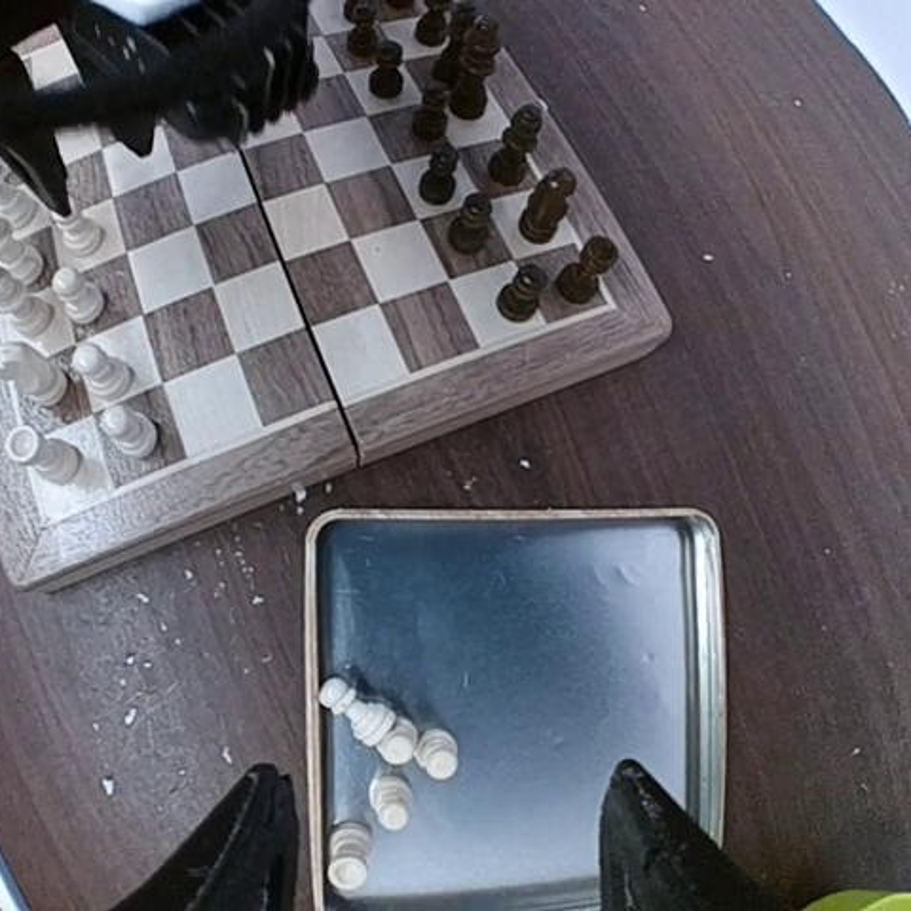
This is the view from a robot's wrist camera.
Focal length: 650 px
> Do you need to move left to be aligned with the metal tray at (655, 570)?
No.
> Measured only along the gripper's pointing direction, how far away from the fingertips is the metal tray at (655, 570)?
About 15.5 cm.
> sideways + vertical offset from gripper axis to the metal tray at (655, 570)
Right: 9.0 cm, down: 6.3 cm.
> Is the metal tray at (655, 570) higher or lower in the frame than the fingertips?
Higher.
